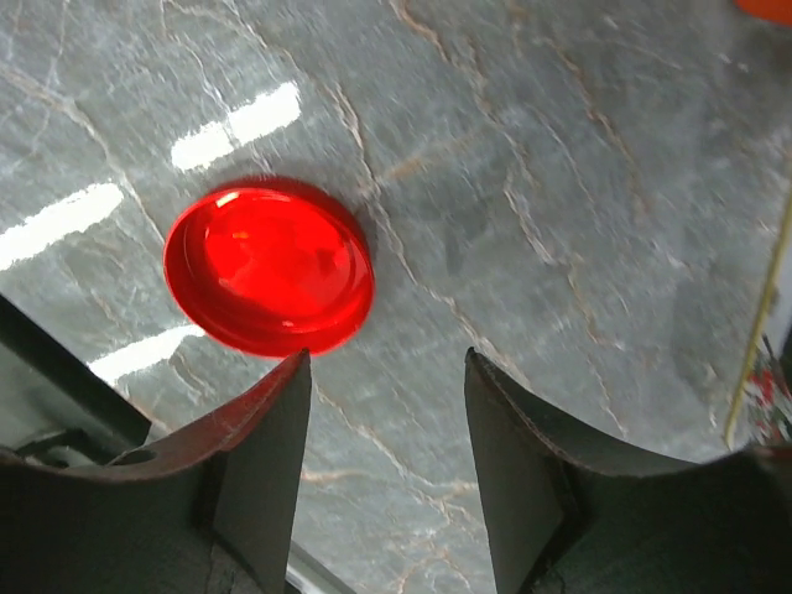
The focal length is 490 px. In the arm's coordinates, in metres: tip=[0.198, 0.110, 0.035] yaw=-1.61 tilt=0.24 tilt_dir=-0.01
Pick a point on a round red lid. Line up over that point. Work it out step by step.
Round red lid: pixel (267, 265)
Where the gripper would land: (388, 308)
Gap right in the picture ~ -0.040 m
Gap up in the picture ~ 0.018 m
Picture right, in the arm's axes = (cos(yaw), sin(yaw)) = (cos(-1.61), sin(-1.61)) = (-0.039, -0.999)
Picture up, in the arm's axes = (-sin(yaw), cos(yaw)) = (0.999, -0.039)
Move = gap right * picture right + gap up * picture up = -0.040 * (-0.039, -0.999) + 0.018 * (0.999, -0.039) = (0.020, 0.039) m
Target = tip + move = (0.198, 0.110) + (0.020, 0.039) = (0.218, 0.149) m
Distance to move = sqrt(0.020**2 + 0.039**2) = 0.044 m
Lined up already (within 0.02 m)? 0.044 >= 0.02, so no
